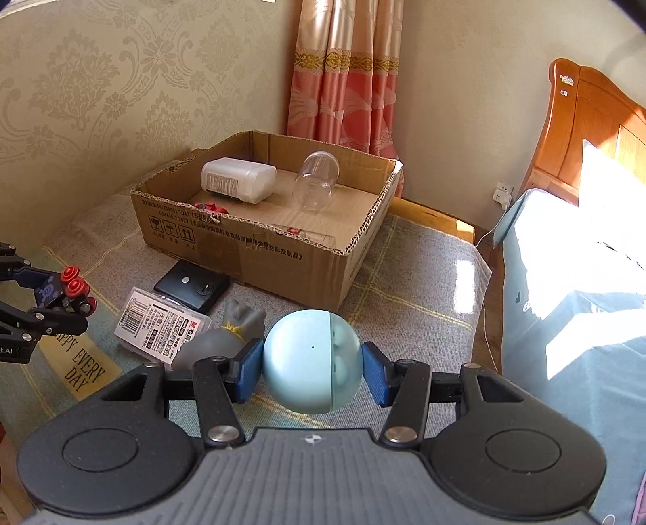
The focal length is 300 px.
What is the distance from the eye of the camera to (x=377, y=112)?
975 millimetres

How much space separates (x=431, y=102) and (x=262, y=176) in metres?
1.149

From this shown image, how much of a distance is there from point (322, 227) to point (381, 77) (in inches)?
34.18

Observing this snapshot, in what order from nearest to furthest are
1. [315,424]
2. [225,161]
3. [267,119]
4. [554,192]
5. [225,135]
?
[315,424], [225,161], [225,135], [267,119], [554,192]

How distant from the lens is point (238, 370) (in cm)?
10.5

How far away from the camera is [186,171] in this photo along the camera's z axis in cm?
35.4

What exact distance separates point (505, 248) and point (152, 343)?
1.246m

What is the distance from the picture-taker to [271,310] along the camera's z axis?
0.281m

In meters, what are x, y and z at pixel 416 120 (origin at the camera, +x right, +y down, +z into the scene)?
(0.472, -0.710, 1.182)

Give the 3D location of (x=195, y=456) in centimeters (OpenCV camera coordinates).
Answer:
(-2.2, 3.4, 4.7)

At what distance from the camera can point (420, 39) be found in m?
0.927

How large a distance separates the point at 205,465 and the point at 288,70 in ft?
3.234

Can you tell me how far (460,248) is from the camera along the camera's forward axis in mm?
378

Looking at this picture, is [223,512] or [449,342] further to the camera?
[449,342]

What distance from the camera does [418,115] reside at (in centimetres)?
116.3

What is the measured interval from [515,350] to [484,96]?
1.049 metres

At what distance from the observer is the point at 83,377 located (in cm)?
20.3

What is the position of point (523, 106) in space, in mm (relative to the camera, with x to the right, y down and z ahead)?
(920, -742, 908)

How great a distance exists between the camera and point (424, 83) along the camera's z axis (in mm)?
1056

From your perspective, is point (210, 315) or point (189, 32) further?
point (189, 32)

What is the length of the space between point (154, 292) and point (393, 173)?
31.2 centimetres

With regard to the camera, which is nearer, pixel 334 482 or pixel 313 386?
pixel 334 482

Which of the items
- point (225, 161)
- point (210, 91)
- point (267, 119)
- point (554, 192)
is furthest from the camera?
point (554, 192)
